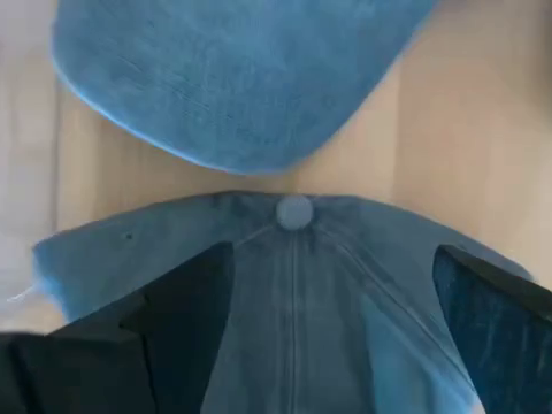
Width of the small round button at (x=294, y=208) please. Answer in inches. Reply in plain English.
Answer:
A grasp on the small round button at (x=294, y=208) requires a jaw opening of about 0.6 inches.
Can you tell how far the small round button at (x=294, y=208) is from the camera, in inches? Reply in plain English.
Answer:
The small round button at (x=294, y=208) lies at roughly 6.6 inches from the camera.
